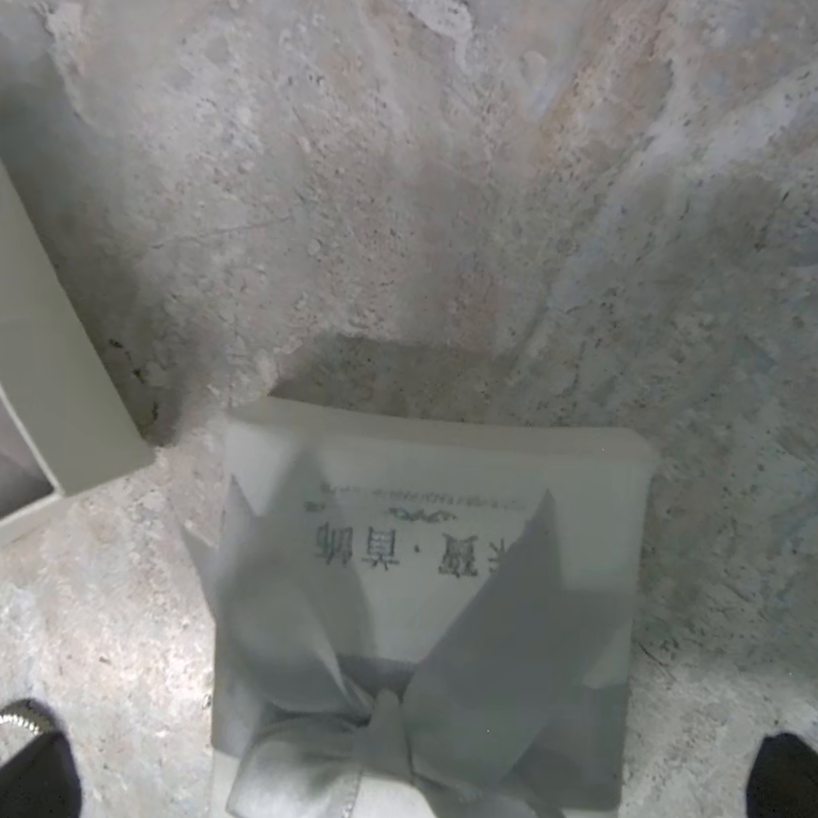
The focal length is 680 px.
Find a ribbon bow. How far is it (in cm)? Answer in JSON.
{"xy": [491, 733], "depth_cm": 11.2}
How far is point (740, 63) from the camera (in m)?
0.133
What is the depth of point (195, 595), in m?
0.150
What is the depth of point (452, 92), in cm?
13.9
